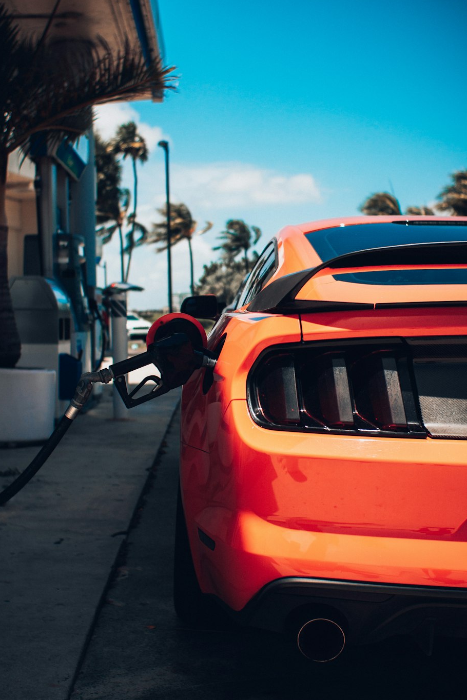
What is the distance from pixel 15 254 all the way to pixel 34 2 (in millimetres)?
7393

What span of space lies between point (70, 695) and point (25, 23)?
9.33 metres

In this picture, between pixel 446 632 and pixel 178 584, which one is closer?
pixel 446 632

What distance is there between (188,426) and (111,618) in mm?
1045

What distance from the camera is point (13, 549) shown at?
4.06 metres

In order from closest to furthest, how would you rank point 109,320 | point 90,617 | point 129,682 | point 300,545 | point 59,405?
1. point 300,545
2. point 129,682
3. point 90,617
4. point 59,405
5. point 109,320

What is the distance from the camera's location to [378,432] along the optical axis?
6.78 ft

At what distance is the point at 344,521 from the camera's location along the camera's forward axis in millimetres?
2014

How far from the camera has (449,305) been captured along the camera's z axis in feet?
6.78

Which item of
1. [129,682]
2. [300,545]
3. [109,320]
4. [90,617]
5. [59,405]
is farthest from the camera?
[109,320]

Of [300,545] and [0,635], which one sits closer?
[300,545]

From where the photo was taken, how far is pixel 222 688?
2610 mm

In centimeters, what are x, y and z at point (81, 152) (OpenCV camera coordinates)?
(-233, -303, 1152)

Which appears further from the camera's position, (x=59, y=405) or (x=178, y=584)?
(x=59, y=405)

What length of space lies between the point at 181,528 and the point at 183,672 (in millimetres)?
534

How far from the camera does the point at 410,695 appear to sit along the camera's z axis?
2562 millimetres

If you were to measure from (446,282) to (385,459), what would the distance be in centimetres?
58

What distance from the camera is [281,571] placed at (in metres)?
2.01

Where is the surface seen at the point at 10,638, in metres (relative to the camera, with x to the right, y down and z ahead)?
(-0.89, 1.16, 2.98)

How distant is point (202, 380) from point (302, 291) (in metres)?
0.65

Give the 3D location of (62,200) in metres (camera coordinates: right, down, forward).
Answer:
(-2.61, -2.29, 11.47)

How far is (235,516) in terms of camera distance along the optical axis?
214 centimetres

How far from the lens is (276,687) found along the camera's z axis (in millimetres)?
2627
